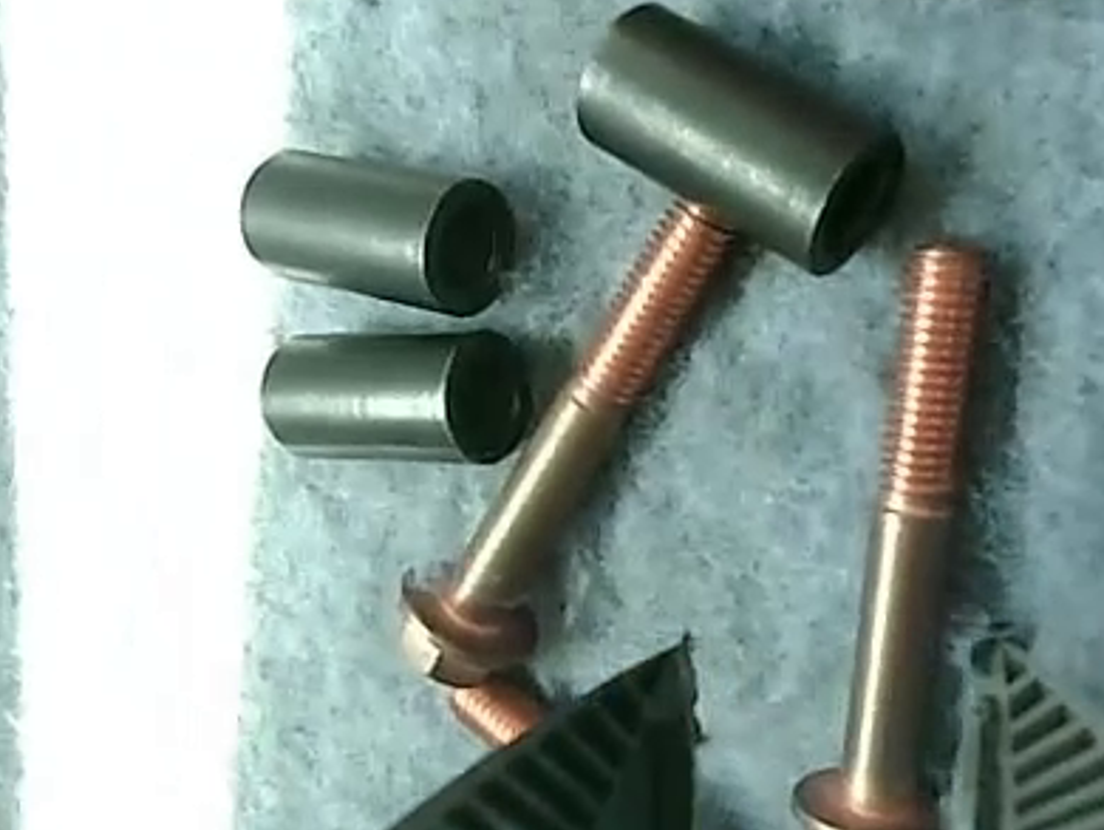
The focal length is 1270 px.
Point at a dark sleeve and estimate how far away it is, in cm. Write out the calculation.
Pixel: (740, 134)
Edges: (592, 61), (883, 219)
Size in the image = sqrt((883 - 592)**2 + (219 - 61)**2) = 331 px
True size ~ 3.7 cm
Depth = focal length * true size / size in the image = 1270 * 3.7 / 331 = 14.2 cm
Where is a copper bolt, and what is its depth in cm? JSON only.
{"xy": [895, 539], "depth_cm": 14.4}
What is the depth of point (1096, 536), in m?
0.142
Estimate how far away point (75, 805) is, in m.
0.246
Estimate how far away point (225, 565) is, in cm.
21.2
